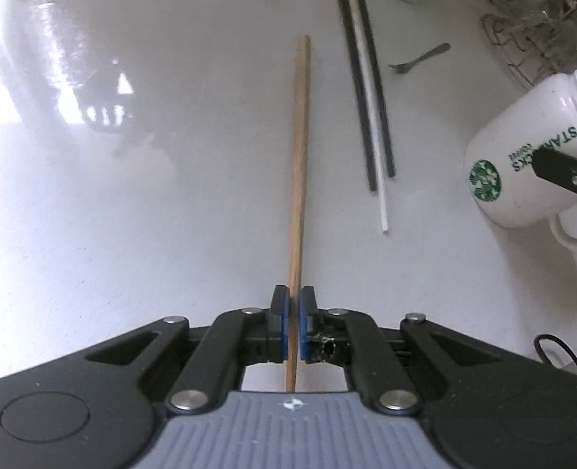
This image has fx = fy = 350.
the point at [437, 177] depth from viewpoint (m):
0.240
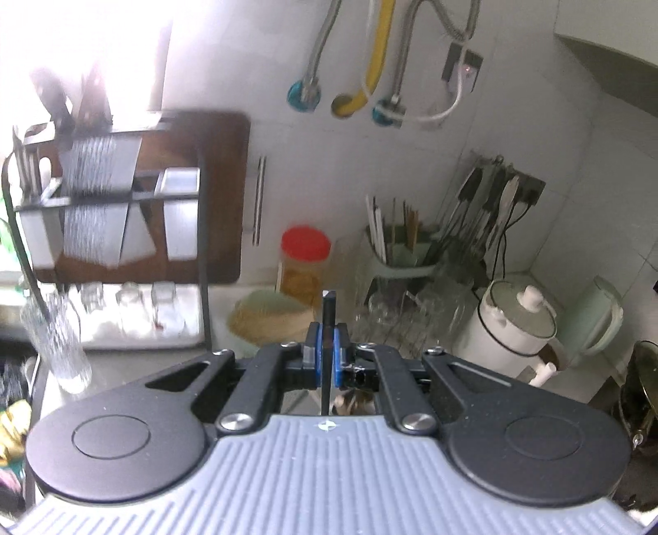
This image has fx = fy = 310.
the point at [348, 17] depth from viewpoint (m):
0.384
